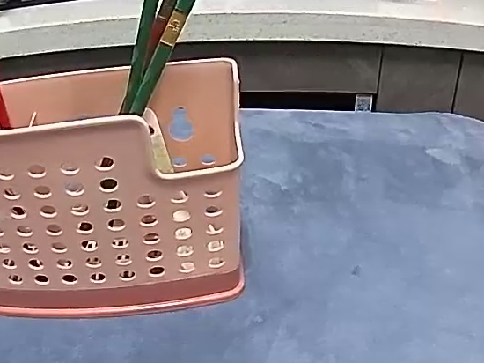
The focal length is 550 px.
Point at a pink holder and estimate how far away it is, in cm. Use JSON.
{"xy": [65, 217], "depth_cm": 30.5}
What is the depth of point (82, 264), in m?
0.333
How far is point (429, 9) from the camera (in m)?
0.650
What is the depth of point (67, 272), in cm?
33.6
